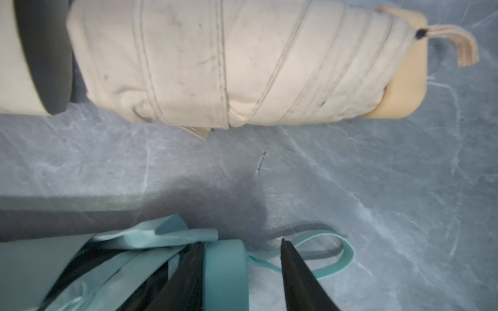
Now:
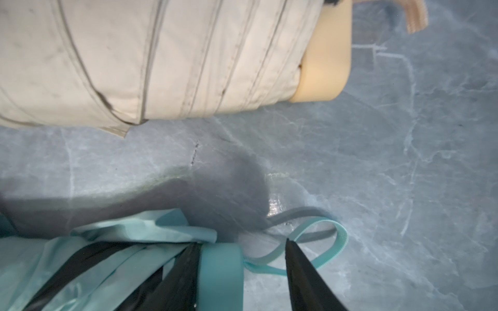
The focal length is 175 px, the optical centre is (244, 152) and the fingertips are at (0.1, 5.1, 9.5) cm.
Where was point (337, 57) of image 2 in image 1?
[415, 82]
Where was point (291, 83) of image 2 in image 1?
[374, 100]
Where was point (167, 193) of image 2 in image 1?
[232, 197]
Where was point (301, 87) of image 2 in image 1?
[383, 104]
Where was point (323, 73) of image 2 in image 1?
[402, 95]
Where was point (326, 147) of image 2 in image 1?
[381, 163]
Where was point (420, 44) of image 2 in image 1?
[464, 77]
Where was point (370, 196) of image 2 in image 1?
[420, 214]
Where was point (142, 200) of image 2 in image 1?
[208, 203]
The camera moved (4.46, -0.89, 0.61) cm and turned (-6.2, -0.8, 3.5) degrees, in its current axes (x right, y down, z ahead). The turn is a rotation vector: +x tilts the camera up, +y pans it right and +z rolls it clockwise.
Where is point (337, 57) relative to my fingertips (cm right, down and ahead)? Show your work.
In image 1: (415, 82)
Lens distortion: small
Without the rotation = (415, 82) rotated by (6.2, 0.8, -3.5) degrees = (424, 46)
Parallax in x = 424 − 337 = 87 px
Pixels from centre = 424 − 244 = 180 px
Depth = (focal length × move right − pixels from centre × move ahead) / parallax = (175 × 4.46 − 180 × 0.61) / 87 = (780.5 − 109.8) / 87 = 670.7 / 87 = 7.7 cm
Right of the camera ≈ 4.1 cm
Down from the camera ≈ -3.9 cm
Offset = (right, down, depth) − fingertips = (4.1, -3.9, 7.7) − (0.1, 5.1, 9.5) = (4.0, -9.0, -1.8) cm
If I closed now, would that point be between the fingertips? no
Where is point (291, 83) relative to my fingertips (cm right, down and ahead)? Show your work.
In image 1: (374, 100)
Lens distortion: small
Without the rotation = (374, 100) rotated by (6.2, 0.8, -3.5) degrees = (379, 69)
Parallax in x = 379 − 291 = 88 px
Pixels from centre = 379 − 244 = 135 px
Depth = (focal length × move right − pixels from centre × move ahead) / parallax = (175 × 4.46 − 135 × 0.61) / 88 = (780.5 − 82.35) / 88 = 698.15 / 88 = 7.9 cm
Right of the camera ≈ 2.1 cm
Down from the camera ≈ -2.9 cm
Offset = (right, down, depth) − fingertips = (2.1, -2.9, 7.9) − (0.1, 5.1, 9.5) = (2.0, -8.0, -1.6) cm
If I closed now, would that point be between the fingertips? no
